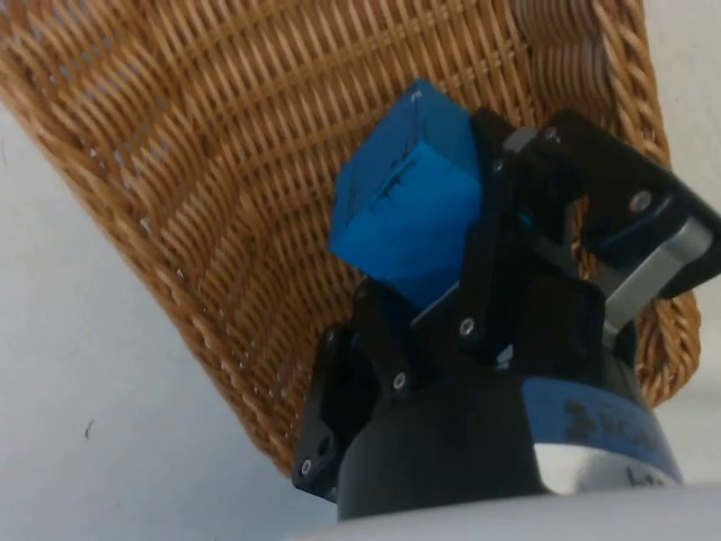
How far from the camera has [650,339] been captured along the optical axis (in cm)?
29.1

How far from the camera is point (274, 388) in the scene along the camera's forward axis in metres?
0.311

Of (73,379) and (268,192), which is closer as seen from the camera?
(268,192)

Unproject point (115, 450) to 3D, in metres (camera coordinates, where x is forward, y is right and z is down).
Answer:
(0.407, -0.146, 0.099)

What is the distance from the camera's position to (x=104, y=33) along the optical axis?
240 millimetres

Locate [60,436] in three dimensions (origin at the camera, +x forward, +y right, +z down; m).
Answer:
(0.399, -0.174, 0.089)

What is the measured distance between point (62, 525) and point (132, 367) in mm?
157

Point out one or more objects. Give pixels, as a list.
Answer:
- blue cube [409, 210]

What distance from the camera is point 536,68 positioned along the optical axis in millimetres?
262

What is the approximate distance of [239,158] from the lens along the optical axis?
0.282 metres

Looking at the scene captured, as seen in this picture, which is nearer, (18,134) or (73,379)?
(18,134)

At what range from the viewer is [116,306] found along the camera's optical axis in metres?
0.342

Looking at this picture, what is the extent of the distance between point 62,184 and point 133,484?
210 millimetres

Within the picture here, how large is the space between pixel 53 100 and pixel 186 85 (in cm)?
5.2

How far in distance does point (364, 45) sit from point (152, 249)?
0.108m

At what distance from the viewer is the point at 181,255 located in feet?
0.862

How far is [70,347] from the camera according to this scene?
35.8cm
